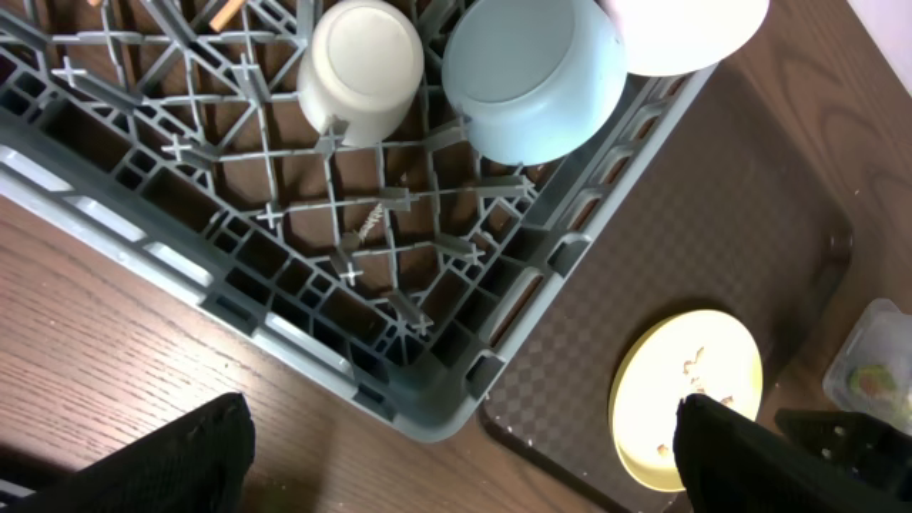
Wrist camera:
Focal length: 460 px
In the photo, does the yellow plate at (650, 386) appear to the left of the hand?
(A) No
(B) Yes
-> A
By how much should the gripper move forward to bring its tips level with the yellow plate?
(A) 27.9 cm
(B) 46.4 cm
(C) 77.2 cm
-> A
